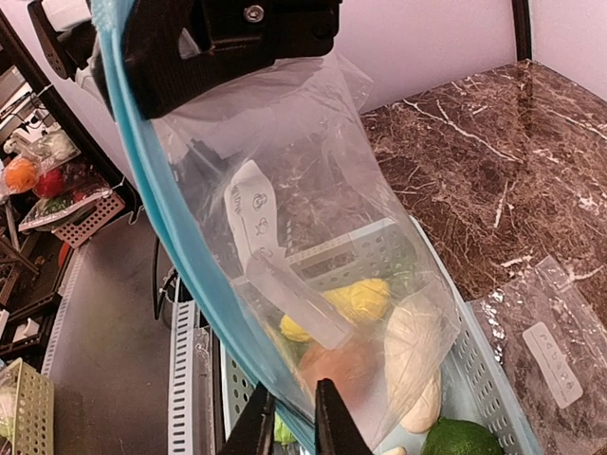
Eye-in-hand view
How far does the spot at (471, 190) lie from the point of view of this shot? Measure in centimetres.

38.8 cm.

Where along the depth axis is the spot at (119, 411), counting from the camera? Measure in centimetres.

36.1 cm.

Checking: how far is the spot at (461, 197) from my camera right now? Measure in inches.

15.3 in.

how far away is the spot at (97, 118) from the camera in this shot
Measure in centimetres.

57.8 cm.

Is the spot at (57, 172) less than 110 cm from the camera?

Yes.

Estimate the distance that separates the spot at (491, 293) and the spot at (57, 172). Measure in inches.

32.0 in.

